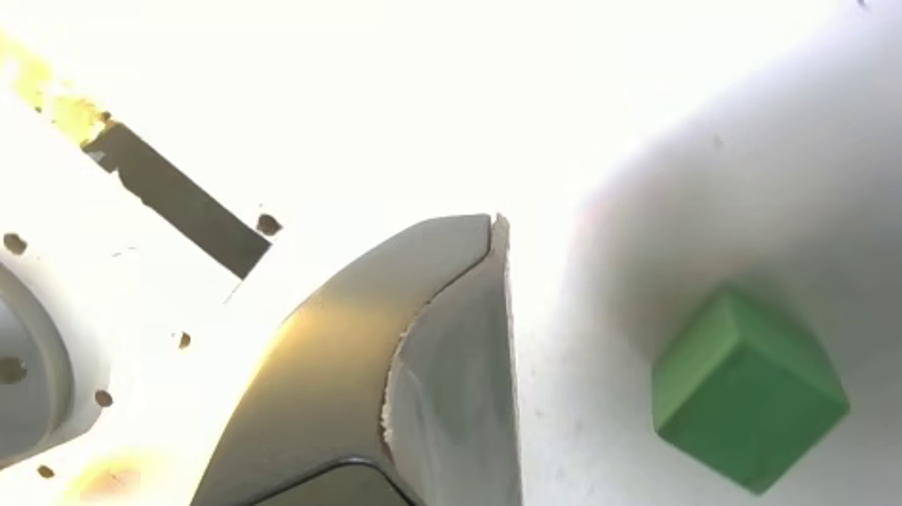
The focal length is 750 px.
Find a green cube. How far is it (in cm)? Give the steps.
Position in the image: (748, 389)
Edge pixels: (678, 337), (813, 446)
Span in the image = √((813 - 678)² + (446 - 337)²) = 174 px
True span ≈ 5.2 cm
Depth = focal length × true span / span in the image = 750 × 5.2 / 174 = 22.4 cm
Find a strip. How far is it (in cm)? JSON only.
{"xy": [181, 200], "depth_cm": 25.6}
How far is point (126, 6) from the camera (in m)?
0.230
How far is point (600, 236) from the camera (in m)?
0.238
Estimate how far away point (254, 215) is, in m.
0.254
